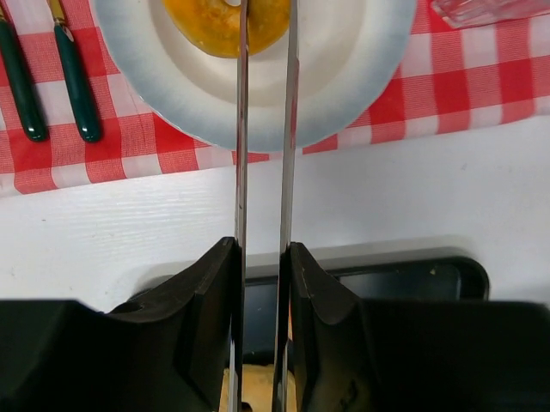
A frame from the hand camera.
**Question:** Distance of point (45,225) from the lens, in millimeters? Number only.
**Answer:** 279

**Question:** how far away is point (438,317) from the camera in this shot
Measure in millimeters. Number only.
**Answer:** 33

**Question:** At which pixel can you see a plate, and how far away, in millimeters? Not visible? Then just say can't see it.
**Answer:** (361,81), 237mm

